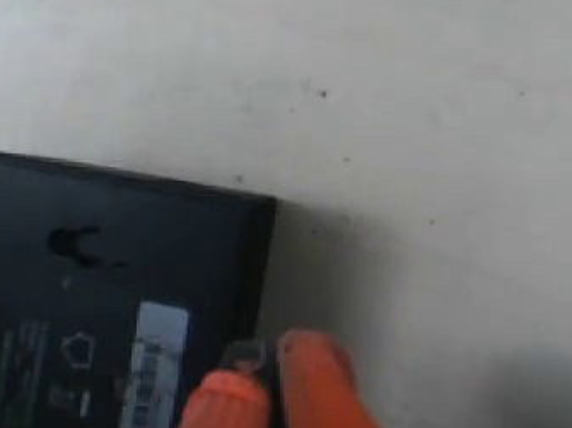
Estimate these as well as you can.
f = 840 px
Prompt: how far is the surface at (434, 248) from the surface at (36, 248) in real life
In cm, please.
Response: Just about 7.1cm.

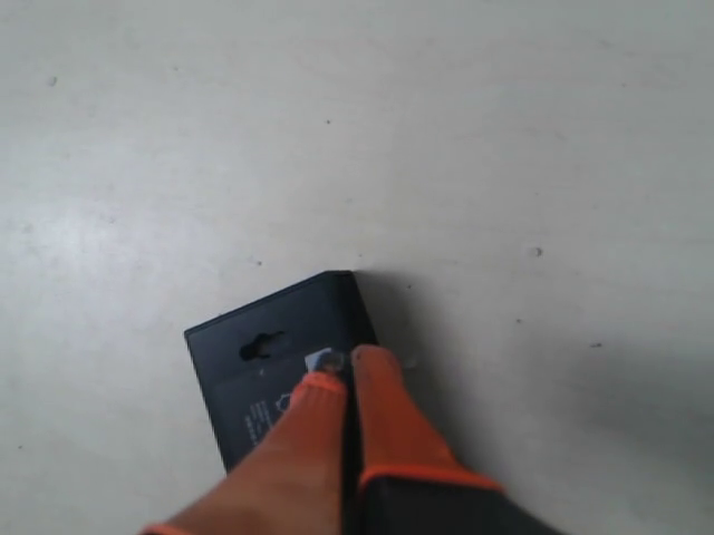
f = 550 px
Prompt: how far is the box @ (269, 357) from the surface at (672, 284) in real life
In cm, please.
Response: Just about 11.3cm.

